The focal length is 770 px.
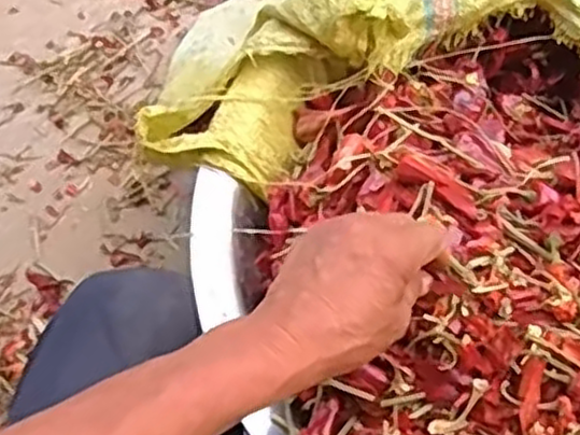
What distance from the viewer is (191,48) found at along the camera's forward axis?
0.98m

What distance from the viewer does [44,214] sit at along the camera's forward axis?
1148 millimetres

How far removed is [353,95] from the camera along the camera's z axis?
2.272ft

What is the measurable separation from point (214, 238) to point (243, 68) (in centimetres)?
16.2

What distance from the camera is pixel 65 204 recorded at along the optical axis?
3.783ft

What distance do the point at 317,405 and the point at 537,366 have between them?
0.15m

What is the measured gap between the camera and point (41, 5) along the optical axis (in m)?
1.40

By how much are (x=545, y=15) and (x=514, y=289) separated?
1.151ft

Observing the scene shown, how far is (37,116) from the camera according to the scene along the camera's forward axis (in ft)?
4.13

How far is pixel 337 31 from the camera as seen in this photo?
62.6 cm

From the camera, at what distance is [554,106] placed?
74.0 centimetres

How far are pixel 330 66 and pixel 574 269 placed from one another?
1.035 feet

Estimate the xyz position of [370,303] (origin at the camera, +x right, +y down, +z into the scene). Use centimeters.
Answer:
(4.7, 4.7, 42.7)

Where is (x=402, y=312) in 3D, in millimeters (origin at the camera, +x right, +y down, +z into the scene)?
(67, 55, 440)

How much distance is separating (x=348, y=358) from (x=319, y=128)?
30.7cm

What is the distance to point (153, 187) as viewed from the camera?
1125 millimetres

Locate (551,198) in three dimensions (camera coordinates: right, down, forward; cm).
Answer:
(19.2, -1.4, 53.6)
